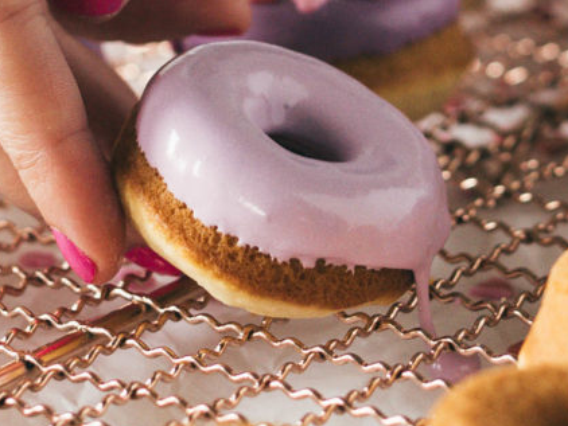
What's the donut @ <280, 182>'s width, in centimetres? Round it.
7 cm

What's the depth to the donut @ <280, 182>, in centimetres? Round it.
I'd say 46 cm.

